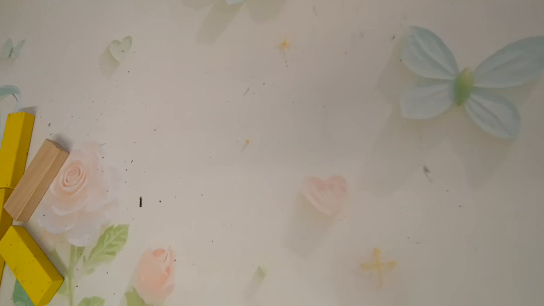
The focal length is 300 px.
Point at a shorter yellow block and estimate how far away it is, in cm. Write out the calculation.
Position in the image: (32, 268)
Edges: (14, 275), (44, 253)
Apparent span = sqrt((44 - 14)^2 + (275 - 253)^2) = 37 px
True span ≈ 3.9 cm
Depth = focal length * true span / apparent span = 300 * 3.9 / 37 = 31.6 cm
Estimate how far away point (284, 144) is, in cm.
28.6
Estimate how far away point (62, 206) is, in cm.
34.9
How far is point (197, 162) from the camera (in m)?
0.31
